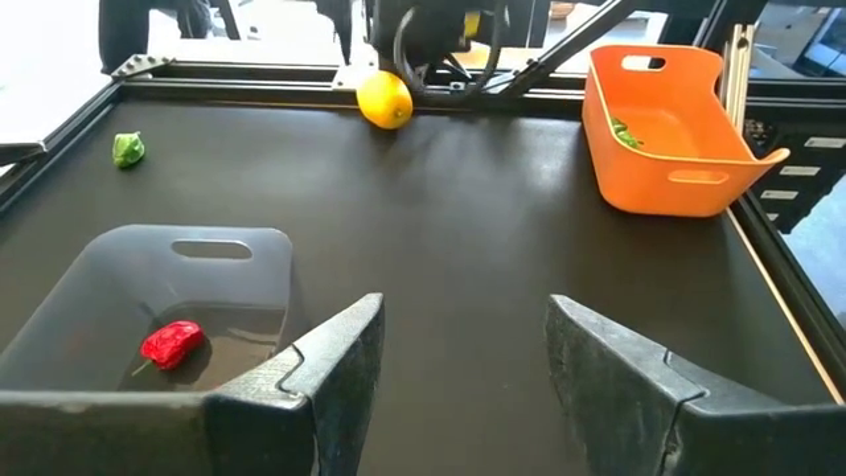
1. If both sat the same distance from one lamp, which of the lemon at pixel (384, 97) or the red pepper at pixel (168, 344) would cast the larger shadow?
the lemon
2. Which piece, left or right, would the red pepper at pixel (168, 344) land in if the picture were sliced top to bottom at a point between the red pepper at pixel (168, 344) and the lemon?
left
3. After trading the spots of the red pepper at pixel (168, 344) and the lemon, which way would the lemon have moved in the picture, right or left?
left
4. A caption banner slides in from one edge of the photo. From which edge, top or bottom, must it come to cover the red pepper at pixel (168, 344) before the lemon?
bottom
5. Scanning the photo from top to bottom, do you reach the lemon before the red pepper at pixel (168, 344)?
yes
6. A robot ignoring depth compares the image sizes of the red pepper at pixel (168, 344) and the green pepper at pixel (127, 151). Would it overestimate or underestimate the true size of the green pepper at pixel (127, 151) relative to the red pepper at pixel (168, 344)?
underestimate
